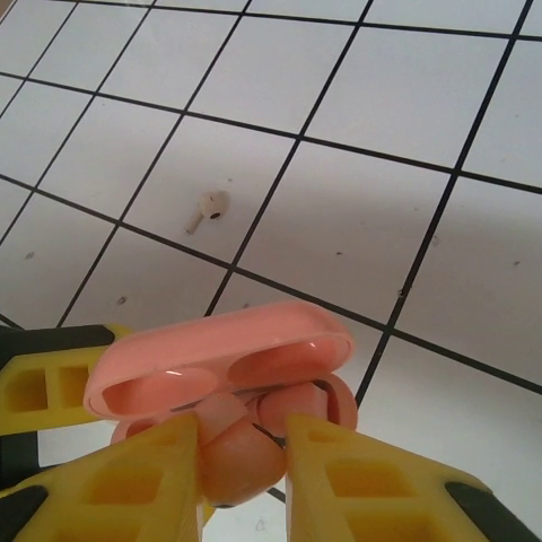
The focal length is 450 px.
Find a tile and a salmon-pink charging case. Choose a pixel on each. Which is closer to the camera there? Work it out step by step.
Tile: pixel (402, 84), depth ≈ 28.6 cm
Salmon-pink charging case: pixel (248, 352), depth ≈ 9.2 cm
Comparison: 9.2 < 28.6
Answer: salmon-pink charging case
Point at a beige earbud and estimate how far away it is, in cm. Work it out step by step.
Pixel: (213, 203)
Edge pixels: (190, 218), (228, 196)
Span in the image = √((228 − 190)² + (218 − 196)²) = 44 px
Real span ≈ 3.0 cm
Depth = focal length × real span ÷ span in the image = 450 × 3.0 ÷ 44 = 30.7 cm
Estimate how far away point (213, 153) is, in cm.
31.9
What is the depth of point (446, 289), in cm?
23.2
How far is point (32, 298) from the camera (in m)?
0.328
